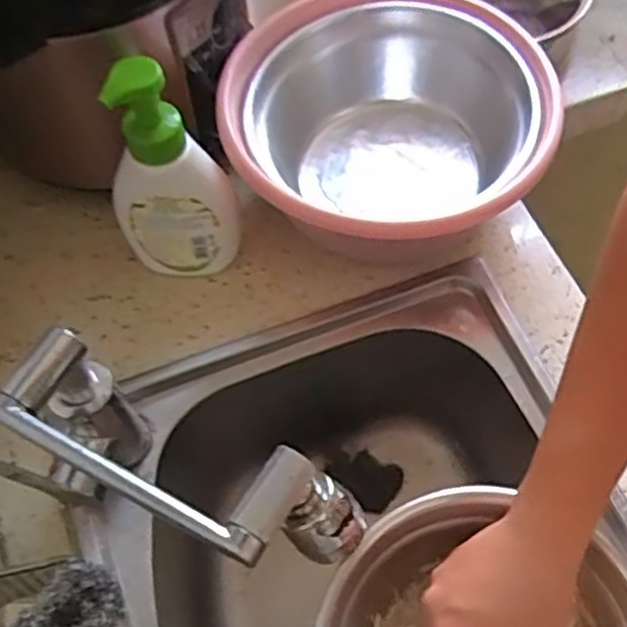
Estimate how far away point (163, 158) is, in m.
0.58
